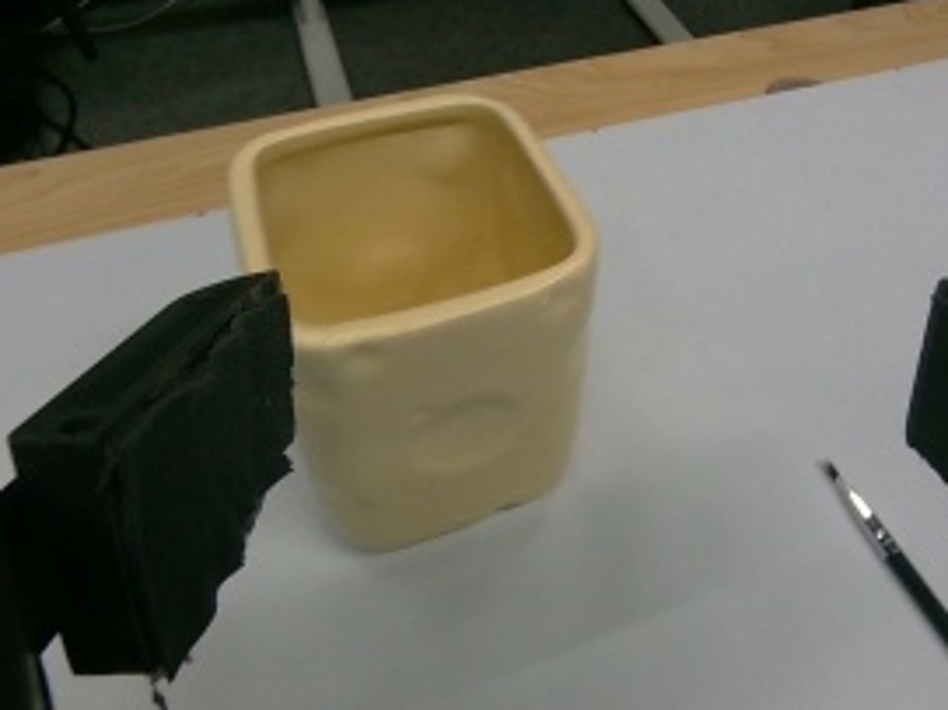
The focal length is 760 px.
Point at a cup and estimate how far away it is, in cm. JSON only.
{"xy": [421, 344], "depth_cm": 16.8}
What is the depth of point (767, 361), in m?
0.301
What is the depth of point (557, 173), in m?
0.200
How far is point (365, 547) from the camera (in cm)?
24.5
